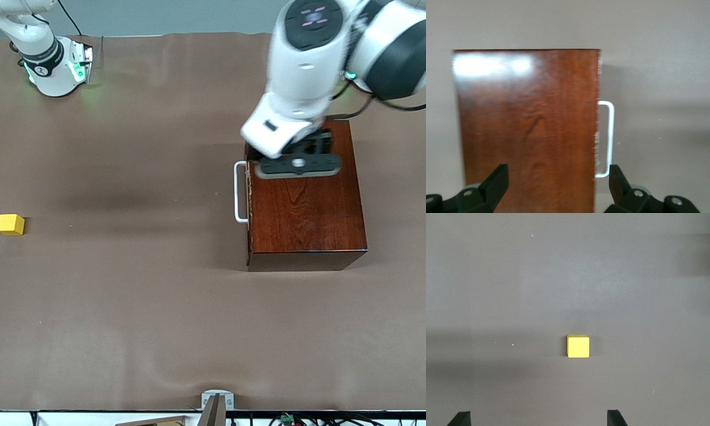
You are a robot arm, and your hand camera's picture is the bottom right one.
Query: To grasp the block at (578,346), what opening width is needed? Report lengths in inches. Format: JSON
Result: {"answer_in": 2.2}
